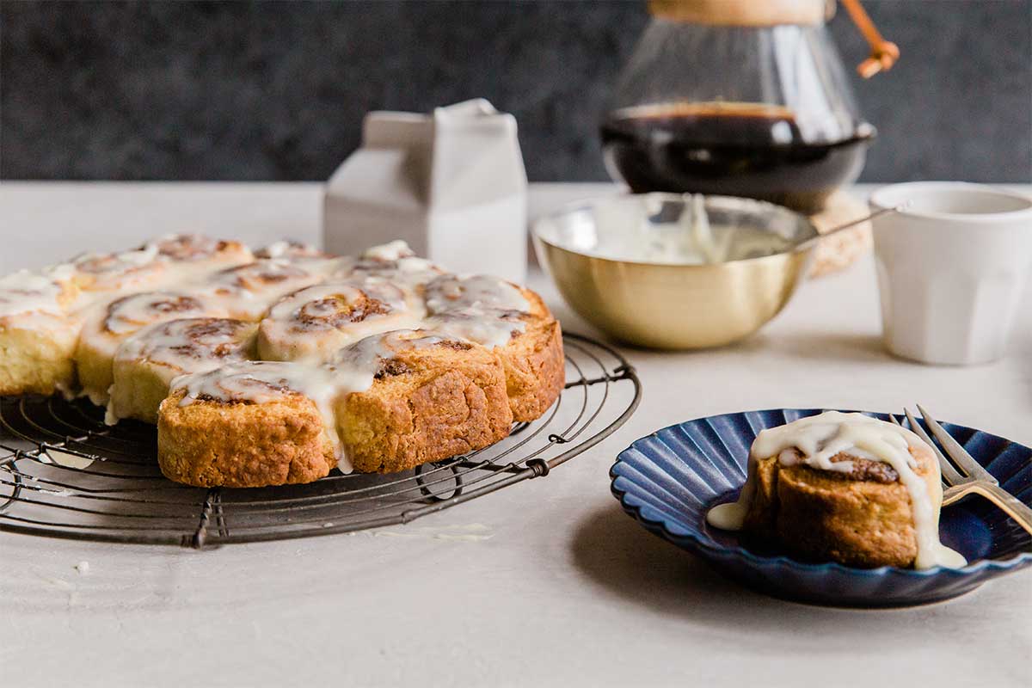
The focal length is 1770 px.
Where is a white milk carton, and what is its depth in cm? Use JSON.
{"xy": [434, 190], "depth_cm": 90.7}
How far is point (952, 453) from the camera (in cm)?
66.5
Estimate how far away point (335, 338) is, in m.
0.707
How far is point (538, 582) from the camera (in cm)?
63.5
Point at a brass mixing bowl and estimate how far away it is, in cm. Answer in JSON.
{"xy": [669, 282], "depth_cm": 82.0}
